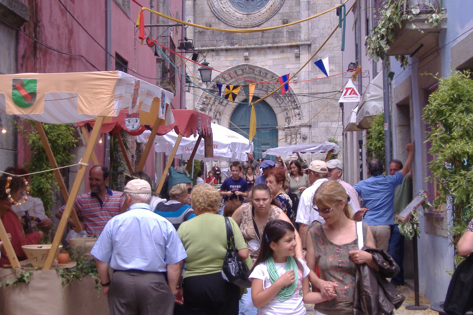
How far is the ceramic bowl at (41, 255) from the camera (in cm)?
408.2
